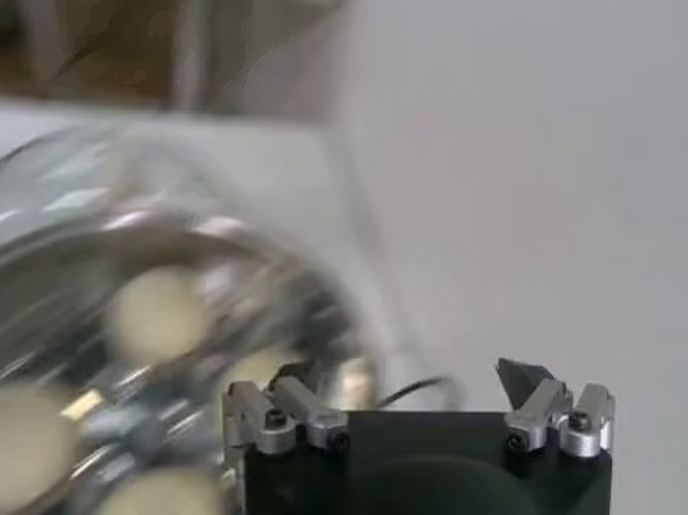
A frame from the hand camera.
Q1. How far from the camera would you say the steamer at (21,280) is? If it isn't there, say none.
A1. Around 34.2 centimeters.

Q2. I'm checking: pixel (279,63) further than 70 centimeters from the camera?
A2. Yes.

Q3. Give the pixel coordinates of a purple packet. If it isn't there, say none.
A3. none

